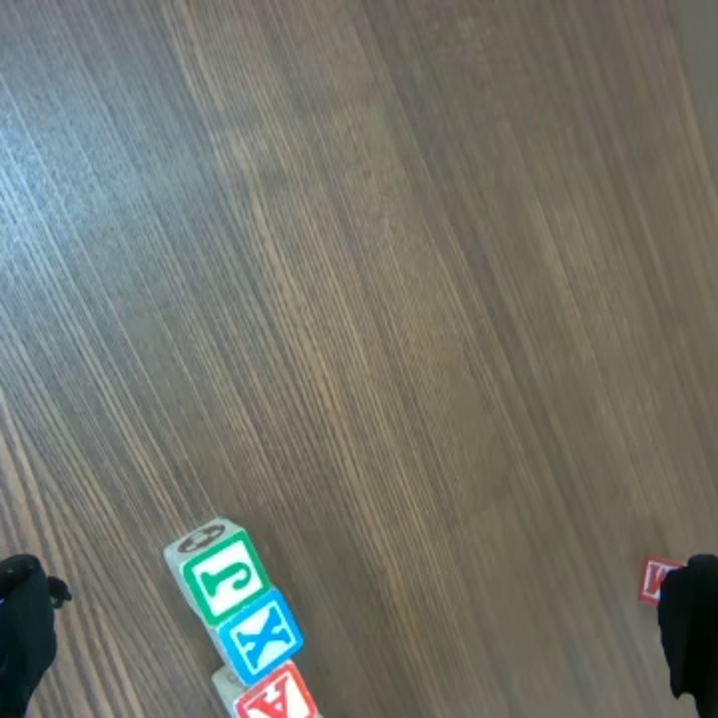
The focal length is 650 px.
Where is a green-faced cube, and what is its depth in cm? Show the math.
Pixel: (214, 561)
Edge pixels: (195, 529), (240, 609)
Size in pixels = sqrt((240 - 195)^2 + (609 - 529)^2) = 92 px
True size: about 3.8 cm
Depth = focal length * true size / size in pixels = 650 * 3.8 / 92 = 26.8 cm
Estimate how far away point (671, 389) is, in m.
0.454
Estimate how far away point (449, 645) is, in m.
0.349
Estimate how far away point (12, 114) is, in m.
0.256
